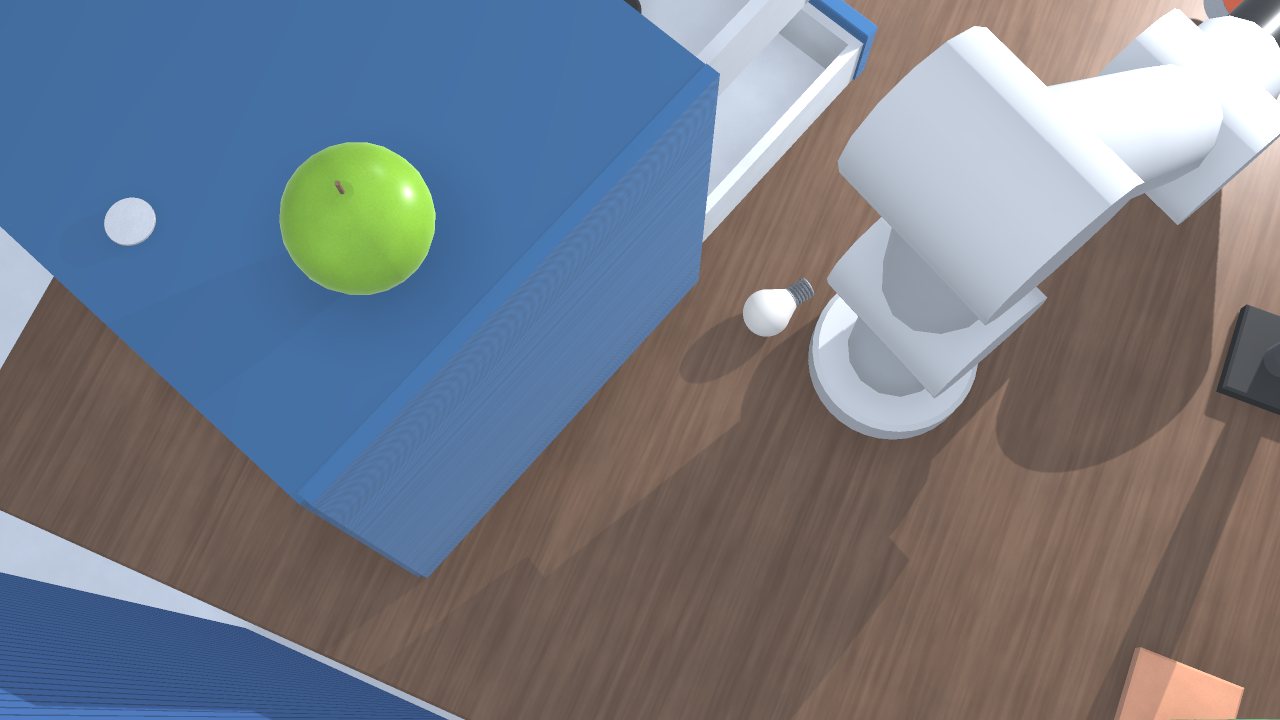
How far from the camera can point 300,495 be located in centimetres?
62.8

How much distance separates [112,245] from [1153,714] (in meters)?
0.733

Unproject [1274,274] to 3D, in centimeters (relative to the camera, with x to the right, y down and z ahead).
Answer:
(48.8, -6.6, 100.4)

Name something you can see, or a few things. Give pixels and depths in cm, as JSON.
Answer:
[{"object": "bulb", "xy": [774, 307], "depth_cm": 96.4}]

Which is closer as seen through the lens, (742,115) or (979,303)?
(979,303)

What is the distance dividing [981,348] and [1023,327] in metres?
0.241

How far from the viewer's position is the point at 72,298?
3.305 ft

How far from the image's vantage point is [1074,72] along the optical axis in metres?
1.051

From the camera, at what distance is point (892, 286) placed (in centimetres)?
75.3

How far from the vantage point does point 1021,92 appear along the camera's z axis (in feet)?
1.857

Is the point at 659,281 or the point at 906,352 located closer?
the point at 906,352

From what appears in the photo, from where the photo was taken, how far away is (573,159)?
673 mm

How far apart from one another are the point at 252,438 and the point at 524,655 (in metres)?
0.360

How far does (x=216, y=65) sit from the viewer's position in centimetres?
68.9

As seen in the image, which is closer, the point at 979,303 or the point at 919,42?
the point at 979,303

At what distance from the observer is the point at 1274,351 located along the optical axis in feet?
3.130

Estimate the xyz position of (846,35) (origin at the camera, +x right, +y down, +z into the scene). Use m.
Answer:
(0.156, -0.245, 0.987)

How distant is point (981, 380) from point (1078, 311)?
9.5cm
